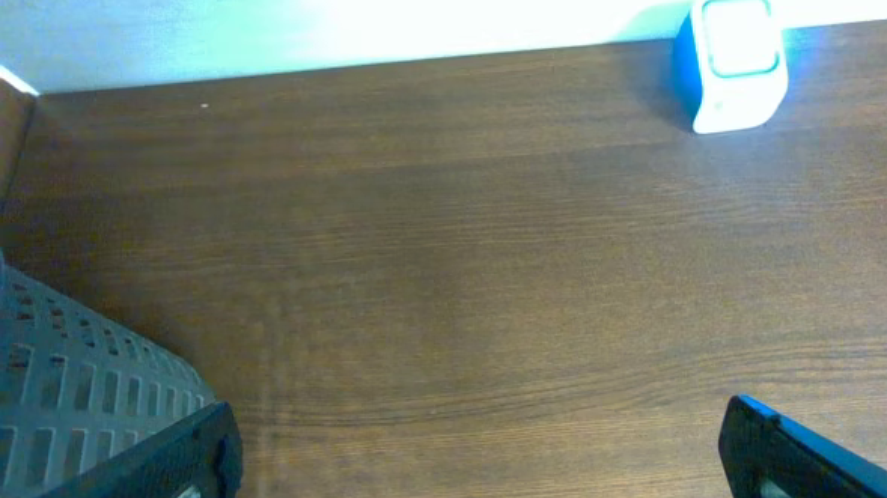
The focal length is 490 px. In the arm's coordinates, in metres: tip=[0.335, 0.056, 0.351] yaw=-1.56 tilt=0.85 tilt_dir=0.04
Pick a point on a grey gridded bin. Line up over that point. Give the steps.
Grey gridded bin: pixel (98, 388)
Where the gripper would land: (495, 451)
Gap right in the image ≈ -0.235 m
Gap up in the image ≈ 0.029 m
Image right, in the arm's axes = (cos(yaw), sin(yaw)) = (cos(-1.56), sin(-1.56)) = (0.011, -1.000)
Image up, in the arm's axes = (-sin(yaw), cos(yaw)) = (1.000, 0.011)
Move = gap right × image right + gap up × image up = -0.235 × (0.011, -1.000) + 0.029 × (1.000, 0.011) = (0.026, 0.235) m
Target = tip + move = (0.335, 0.056) + (0.026, 0.235) = (0.361, 0.291) m
Distance to move = √(0.026² + 0.235²) = 0.236 m
Lined up before the move (within 0.02 m)? 0.236 ≥ 0.02, so no
